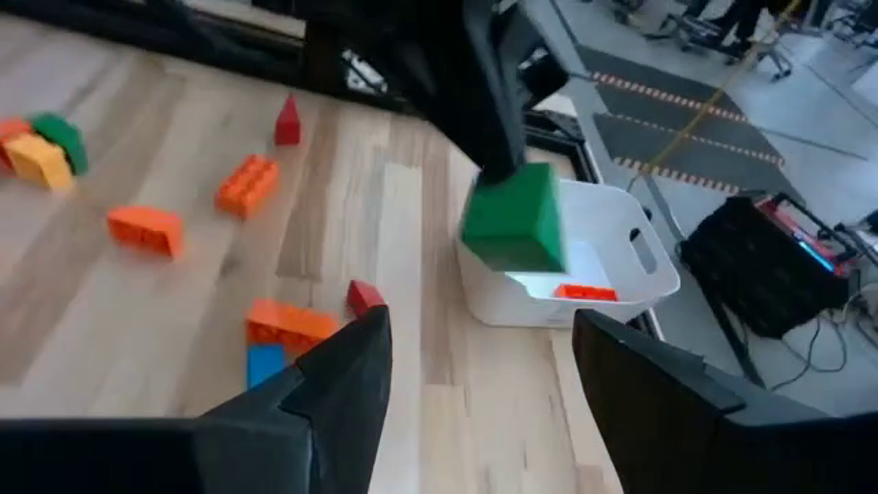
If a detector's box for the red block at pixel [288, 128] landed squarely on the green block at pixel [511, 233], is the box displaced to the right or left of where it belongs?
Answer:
Right.
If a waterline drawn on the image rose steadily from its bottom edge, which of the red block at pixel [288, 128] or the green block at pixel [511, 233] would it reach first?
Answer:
The green block.
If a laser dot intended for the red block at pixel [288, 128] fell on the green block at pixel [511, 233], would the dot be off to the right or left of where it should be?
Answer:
Right.
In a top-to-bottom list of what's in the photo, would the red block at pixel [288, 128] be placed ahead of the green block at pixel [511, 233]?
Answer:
Yes.
